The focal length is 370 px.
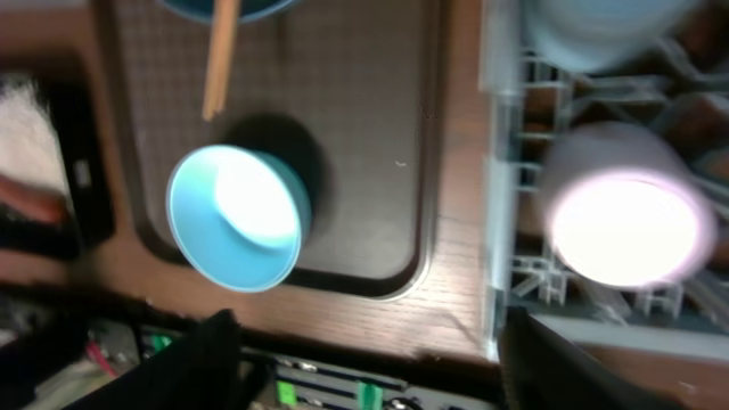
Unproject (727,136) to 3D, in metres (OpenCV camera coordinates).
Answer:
(0.215, -0.039, 0.216)

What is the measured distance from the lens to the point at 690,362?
0.862 ft

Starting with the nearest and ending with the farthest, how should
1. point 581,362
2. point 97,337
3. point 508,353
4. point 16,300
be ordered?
point 581,362 → point 508,353 → point 97,337 → point 16,300

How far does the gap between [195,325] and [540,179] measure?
1.239ft

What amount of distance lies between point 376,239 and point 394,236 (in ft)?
0.053

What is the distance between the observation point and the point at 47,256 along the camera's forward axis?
416 mm

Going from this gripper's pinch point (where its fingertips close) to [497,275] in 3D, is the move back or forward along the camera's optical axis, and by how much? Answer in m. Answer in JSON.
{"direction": "forward", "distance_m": 0.088}

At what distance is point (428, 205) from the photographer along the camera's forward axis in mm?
282

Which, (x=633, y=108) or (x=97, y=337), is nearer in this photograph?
(x=633, y=108)

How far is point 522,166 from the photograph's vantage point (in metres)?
0.245

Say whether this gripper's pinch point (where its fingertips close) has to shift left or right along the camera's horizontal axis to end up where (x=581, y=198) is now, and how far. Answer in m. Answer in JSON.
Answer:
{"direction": "right", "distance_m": 0.097}

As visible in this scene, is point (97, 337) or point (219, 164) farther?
point (97, 337)

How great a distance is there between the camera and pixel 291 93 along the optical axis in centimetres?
29.5

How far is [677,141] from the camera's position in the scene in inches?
8.85

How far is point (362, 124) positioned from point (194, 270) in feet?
0.790

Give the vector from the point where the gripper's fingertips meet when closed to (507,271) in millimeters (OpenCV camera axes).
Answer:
(72, -1, 87)

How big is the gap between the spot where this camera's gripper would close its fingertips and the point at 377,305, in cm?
24.1

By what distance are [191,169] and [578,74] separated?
0.915ft

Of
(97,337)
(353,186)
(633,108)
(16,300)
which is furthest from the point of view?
(16,300)

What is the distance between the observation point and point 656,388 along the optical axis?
0.275 metres

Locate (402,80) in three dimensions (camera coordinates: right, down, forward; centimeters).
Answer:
(3.0, -8.9, 26.6)

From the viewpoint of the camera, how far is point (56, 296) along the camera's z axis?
1.534 ft

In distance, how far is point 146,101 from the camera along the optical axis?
33.9 centimetres

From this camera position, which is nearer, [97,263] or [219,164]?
[219,164]

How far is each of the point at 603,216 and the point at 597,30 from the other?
3.03 inches

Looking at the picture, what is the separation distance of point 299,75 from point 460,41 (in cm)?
12.3

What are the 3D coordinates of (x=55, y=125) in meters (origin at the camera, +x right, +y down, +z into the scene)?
(-0.278, -0.070, 0.333)
